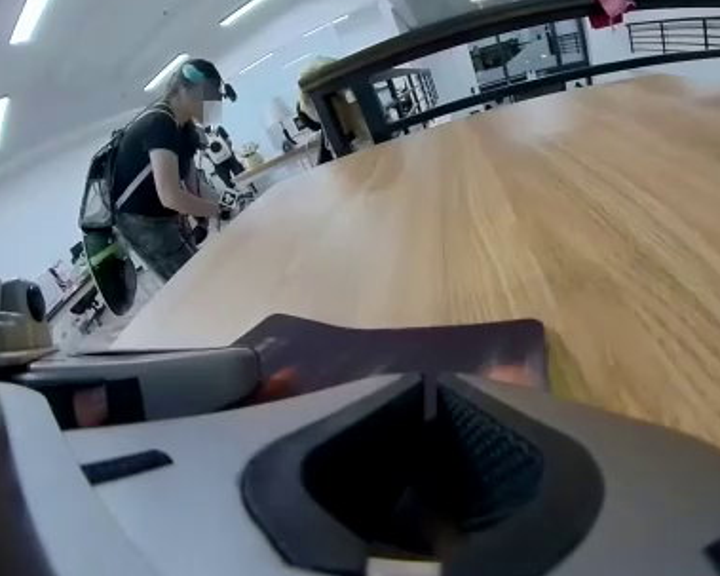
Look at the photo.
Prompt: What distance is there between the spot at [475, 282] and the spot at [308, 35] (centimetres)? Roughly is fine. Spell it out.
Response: five hundred seventy-five centimetres

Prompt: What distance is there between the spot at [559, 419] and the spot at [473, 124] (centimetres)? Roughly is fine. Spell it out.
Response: sixty-three centimetres

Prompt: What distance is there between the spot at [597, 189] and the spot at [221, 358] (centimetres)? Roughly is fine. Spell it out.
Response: thirty centimetres

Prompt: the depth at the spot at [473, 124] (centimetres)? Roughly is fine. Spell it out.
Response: fifty-two centimetres

